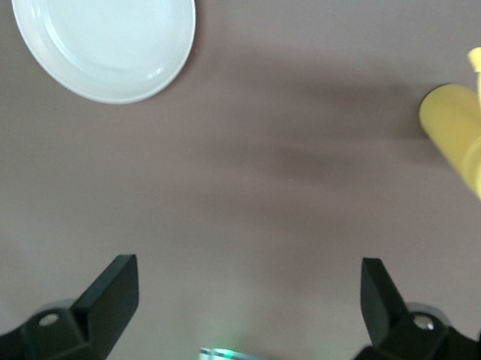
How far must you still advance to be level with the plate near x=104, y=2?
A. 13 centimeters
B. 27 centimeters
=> B
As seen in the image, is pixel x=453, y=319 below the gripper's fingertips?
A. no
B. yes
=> B
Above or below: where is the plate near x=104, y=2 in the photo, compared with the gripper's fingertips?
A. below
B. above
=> B
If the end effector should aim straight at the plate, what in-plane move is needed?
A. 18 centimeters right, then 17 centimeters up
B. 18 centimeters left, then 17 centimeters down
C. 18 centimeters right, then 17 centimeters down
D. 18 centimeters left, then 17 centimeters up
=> D
